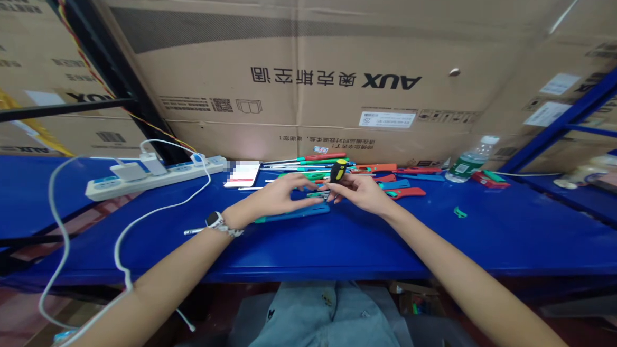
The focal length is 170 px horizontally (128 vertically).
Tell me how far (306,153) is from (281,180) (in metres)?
0.252

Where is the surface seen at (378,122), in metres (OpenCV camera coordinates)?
(0.194, -0.186, 0.453)

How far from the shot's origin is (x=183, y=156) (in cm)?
55.6

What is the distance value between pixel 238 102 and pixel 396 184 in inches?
19.54

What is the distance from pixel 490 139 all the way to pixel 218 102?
0.708 metres

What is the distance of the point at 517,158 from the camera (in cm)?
54.5

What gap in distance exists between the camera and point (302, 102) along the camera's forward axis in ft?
1.406

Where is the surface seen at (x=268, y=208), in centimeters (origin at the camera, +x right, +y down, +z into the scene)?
(-6.3, 7.5, 27.9)

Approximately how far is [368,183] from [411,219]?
3.95 inches

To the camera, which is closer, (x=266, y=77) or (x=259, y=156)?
(x=266, y=77)

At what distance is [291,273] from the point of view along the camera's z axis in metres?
0.403

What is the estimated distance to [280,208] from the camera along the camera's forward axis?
0.284m

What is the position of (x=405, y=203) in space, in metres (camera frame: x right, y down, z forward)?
(0.274, 0.111, 0.458)

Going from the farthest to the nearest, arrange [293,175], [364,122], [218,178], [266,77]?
1. [218,178]
2. [364,122]
3. [266,77]
4. [293,175]

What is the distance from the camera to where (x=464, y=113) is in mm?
425

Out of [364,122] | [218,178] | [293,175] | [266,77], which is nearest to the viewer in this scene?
[293,175]

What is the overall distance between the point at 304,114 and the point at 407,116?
275mm

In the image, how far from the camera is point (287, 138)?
1.663 feet

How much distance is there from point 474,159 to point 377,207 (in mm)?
429

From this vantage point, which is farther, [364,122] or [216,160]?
[216,160]

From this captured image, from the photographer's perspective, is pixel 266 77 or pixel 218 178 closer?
pixel 266 77

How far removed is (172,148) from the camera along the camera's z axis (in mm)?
536

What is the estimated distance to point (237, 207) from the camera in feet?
0.919
